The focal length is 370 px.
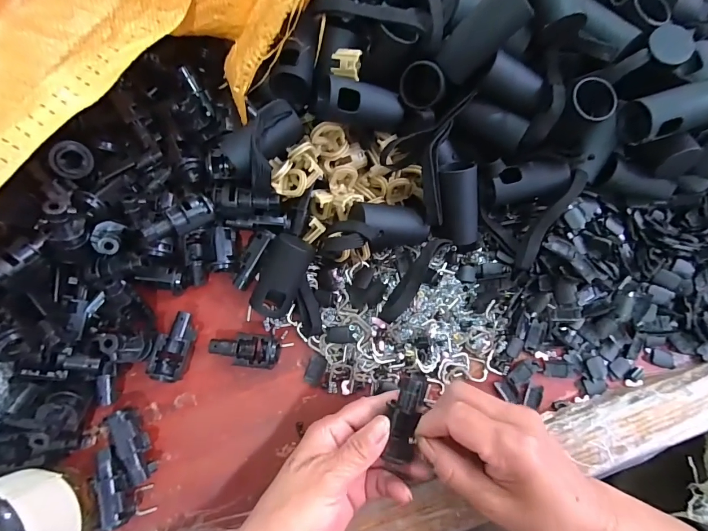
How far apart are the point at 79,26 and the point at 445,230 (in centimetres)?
30.1

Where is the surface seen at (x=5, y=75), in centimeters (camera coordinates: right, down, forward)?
(-21.9, -11.9, 22.7)

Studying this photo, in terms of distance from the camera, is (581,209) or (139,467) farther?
(581,209)

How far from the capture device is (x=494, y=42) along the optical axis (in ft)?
0.836

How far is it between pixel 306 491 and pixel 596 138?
1.065 ft

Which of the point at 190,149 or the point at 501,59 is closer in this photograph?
the point at 501,59

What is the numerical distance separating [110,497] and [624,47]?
1.584 feet

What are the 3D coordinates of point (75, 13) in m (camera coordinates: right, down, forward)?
(-0.189, -0.170, 0.246)

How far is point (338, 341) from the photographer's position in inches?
11.61

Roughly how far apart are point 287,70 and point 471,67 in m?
0.133

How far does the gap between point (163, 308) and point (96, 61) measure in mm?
184

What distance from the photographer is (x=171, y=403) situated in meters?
0.291

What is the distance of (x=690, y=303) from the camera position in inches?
11.74

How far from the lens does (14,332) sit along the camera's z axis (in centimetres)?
23.8

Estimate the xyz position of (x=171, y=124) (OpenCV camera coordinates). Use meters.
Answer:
(-0.151, -0.116, 0.301)

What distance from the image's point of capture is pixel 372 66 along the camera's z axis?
0.284 m

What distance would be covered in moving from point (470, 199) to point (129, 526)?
35.8 cm

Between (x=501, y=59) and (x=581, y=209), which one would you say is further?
(x=581, y=209)

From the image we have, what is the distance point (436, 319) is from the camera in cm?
30.1

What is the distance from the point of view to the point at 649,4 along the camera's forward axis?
0.892 feet

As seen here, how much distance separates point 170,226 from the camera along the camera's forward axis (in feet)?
0.880
